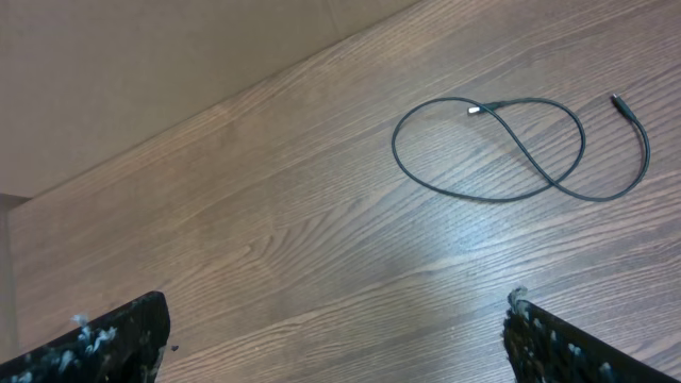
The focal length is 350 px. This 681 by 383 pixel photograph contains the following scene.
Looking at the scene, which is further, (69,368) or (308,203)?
(308,203)

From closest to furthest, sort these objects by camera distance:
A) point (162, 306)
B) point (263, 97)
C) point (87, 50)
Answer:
point (162, 306), point (87, 50), point (263, 97)

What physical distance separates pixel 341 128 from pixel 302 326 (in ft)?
0.97

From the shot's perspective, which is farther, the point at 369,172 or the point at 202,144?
the point at 202,144

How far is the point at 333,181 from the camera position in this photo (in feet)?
1.70

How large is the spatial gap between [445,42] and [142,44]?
0.42 meters

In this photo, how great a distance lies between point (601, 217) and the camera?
420 mm

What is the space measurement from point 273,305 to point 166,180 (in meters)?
0.29

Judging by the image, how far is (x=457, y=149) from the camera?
481 mm

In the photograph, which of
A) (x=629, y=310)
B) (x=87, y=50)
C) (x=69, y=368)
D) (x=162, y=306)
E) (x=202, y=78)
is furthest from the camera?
(x=202, y=78)

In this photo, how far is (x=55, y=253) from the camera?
62.9cm

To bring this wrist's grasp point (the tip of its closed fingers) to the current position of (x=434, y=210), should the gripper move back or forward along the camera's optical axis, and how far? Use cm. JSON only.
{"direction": "forward", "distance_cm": 37.7}

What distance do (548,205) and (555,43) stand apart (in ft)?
0.76

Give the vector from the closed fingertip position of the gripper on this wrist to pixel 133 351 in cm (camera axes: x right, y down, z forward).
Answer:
(-4.7, 0.3, -1.6)

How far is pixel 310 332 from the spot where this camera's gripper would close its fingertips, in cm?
42.2

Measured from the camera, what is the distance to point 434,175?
0.48 metres

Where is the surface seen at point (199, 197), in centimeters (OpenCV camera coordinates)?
(-23.7, 0.8, 57.3)

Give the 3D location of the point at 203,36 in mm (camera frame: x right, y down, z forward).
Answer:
(-189, -213, 470)

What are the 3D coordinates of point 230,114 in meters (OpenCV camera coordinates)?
(-0.191, -0.133, 0.591)

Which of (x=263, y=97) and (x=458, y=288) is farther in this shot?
(x=263, y=97)

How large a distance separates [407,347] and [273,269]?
8.48 inches

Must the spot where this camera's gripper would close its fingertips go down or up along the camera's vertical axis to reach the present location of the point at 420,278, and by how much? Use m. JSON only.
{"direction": "down", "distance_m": 0.081}

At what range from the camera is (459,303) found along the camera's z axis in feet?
1.45

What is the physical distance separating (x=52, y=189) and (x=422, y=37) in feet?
2.42

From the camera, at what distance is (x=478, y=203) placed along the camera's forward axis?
460mm

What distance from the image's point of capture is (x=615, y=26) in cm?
46.0

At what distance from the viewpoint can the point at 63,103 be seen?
1.621 feet
